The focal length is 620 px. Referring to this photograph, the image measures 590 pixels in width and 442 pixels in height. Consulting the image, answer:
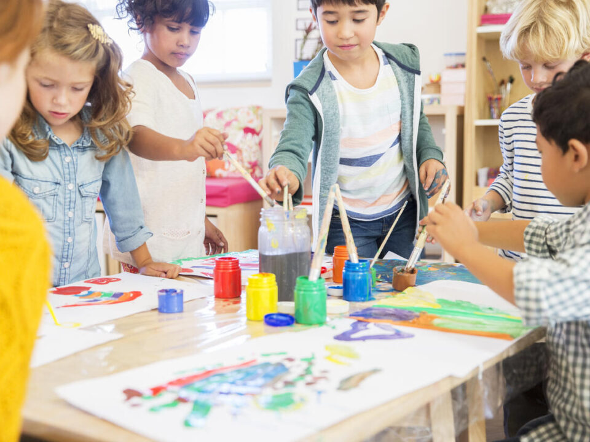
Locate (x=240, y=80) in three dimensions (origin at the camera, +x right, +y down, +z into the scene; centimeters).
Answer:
(-34, -88, 389)

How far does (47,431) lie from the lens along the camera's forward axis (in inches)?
24.2

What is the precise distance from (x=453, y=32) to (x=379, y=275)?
2.46 metres

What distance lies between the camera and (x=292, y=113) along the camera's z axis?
4.99ft

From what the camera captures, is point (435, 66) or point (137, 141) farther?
point (435, 66)

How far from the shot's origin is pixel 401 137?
159cm

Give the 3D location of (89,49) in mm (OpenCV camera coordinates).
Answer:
(-423, -354, 1279)

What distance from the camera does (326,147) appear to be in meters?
1.54

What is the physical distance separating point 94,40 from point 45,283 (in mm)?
864

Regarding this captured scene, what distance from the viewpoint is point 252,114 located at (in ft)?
11.9

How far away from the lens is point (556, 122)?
89 centimetres

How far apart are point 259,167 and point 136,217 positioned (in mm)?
2206

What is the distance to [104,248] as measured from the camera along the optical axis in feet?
6.20

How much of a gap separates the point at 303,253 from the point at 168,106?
77cm

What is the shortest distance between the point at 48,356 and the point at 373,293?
58cm

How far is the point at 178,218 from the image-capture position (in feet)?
5.57

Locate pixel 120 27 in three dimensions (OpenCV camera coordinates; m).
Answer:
(-1.14, -1.26, 4.07)

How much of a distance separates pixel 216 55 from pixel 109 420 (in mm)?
3556

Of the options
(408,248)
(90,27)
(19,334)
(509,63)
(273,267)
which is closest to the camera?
(19,334)

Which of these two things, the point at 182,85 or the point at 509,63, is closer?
the point at 182,85

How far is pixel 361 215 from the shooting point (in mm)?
1560

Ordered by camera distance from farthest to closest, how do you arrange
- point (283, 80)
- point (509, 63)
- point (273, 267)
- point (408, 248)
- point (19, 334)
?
point (283, 80)
point (509, 63)
point (408, 248)
point (273, 267)
point (19, 334)
